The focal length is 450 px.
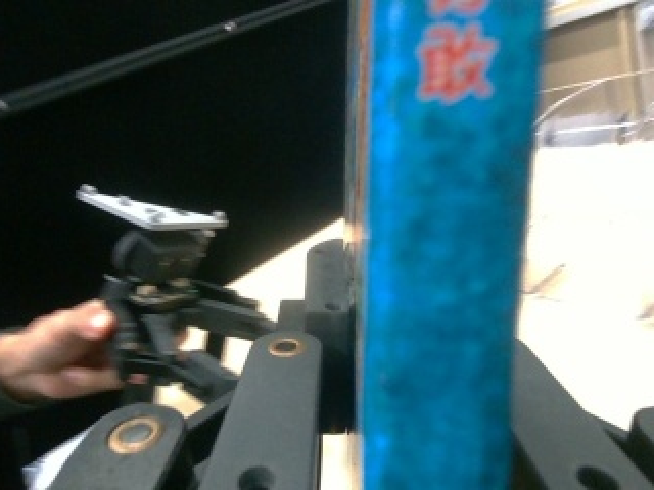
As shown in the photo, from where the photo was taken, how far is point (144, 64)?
44.31 inches

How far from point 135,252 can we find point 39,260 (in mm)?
961

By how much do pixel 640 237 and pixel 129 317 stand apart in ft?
1.266

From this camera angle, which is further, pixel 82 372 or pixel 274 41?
pixel 274 41

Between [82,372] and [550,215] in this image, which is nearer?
[82,372]

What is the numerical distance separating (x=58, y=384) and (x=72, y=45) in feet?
3.325

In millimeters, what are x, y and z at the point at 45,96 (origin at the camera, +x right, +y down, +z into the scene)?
(-655, -345, 1020)

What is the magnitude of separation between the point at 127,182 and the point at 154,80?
0.276m

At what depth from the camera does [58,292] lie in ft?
3.558

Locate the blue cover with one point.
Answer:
(446, 246)

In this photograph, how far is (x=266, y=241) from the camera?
1380mm

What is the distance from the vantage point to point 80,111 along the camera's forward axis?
3.483 ft

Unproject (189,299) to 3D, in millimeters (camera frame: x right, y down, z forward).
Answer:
(-95, 37, 304)

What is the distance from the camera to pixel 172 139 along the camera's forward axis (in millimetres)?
1189

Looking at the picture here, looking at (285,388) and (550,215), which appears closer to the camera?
(285,388)

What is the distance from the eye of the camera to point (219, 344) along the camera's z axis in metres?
0.320

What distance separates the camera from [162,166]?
1184 millimetres

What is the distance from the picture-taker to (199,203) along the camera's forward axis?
1.251 metres
